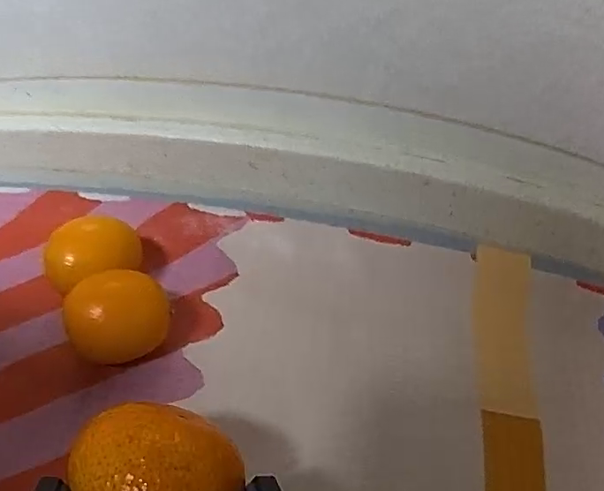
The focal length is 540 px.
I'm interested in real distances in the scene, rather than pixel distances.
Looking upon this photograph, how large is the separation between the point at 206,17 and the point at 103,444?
165 mm

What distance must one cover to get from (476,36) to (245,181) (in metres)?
0.112

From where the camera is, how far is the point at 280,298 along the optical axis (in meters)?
0.203

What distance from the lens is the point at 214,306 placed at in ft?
0.651

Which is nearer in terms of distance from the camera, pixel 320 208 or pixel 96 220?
pixel 96 220

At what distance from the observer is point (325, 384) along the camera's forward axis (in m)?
0.178

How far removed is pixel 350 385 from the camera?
17.8 centimetres

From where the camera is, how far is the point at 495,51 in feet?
0.637

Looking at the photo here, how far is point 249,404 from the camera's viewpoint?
6.59 inches

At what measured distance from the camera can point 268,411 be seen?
0.166 meters

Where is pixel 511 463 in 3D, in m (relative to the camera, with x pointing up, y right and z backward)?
(-0.067, 0.074, -0.162)

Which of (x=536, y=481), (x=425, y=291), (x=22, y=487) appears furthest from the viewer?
(x=425, y=291)

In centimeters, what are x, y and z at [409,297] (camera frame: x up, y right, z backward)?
(-1.9, 4.2, -20.9)

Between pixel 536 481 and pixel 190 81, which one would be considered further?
pixel 190 81

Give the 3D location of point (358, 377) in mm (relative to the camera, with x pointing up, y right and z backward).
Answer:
(-44, 20, -181)

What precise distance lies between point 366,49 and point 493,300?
4.27 inches

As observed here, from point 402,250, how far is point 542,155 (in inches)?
2.97

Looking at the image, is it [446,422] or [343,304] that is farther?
[343,304]

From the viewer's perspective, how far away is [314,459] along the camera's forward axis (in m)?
0.154

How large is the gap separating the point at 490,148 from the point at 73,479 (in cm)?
19.4

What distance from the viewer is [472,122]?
213mm

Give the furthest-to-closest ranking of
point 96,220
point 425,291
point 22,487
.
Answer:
1. point 425,291
2. point 96,220
3. point 22,487

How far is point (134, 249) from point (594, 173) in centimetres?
19.5
